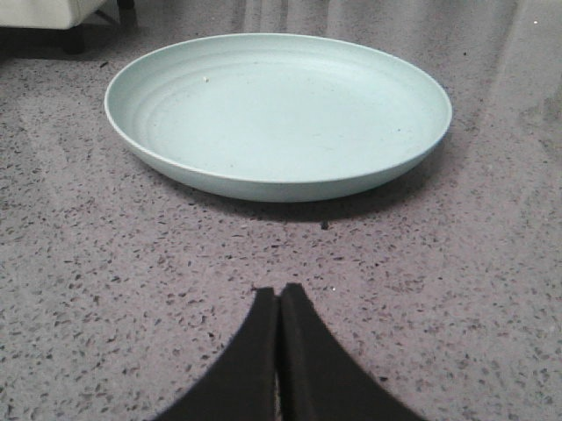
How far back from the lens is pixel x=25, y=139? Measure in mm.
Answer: 254mm
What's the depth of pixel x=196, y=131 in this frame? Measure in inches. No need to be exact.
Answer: 10in
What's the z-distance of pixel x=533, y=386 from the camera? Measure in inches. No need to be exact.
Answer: 6in
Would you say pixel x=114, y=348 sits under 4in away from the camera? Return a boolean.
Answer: false
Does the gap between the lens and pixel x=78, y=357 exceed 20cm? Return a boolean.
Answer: false
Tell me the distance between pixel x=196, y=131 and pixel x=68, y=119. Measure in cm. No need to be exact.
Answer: 8cm
